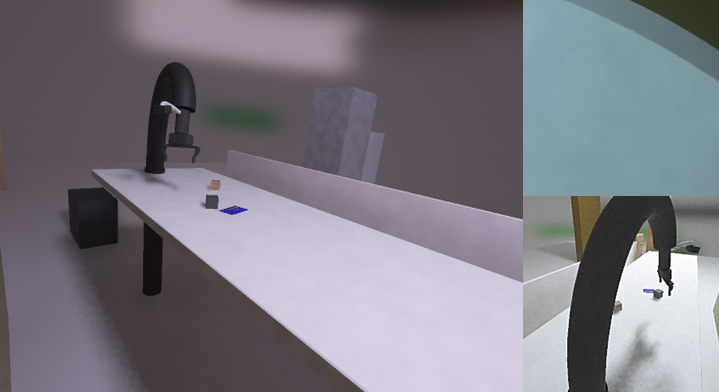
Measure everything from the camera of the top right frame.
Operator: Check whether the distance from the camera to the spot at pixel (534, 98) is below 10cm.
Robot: no
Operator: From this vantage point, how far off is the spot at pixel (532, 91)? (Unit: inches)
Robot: Close to 10.2in.
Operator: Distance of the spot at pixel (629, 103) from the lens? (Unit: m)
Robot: Looks like 0.261m.
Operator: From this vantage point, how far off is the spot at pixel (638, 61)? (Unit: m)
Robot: About 0.263m.
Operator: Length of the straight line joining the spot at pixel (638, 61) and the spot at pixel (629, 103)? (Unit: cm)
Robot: roughly 4.6cm
